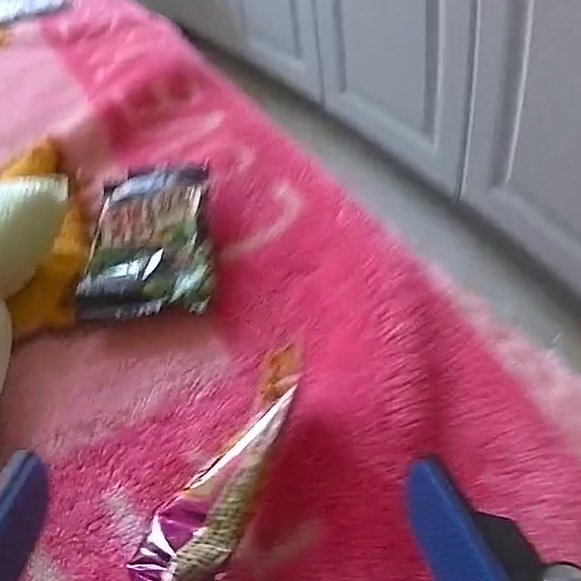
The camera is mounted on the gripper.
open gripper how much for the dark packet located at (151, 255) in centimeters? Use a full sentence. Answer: The dark packet located at (151, 255) has a width of 5 centimeters.
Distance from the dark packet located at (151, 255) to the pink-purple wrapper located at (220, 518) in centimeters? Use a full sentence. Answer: The estimated distance from the dark packet located at (151, 255) to the pink-purple wrapper located at (220, 518) is 11 centimeters.
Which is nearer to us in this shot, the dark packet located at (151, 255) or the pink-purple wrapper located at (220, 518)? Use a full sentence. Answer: Comparing the dark packet located at (151, 255) and the pink-purple wrapper located at (220, 518), the smaller distance from the camera belongs to the pink-purple wrapper.
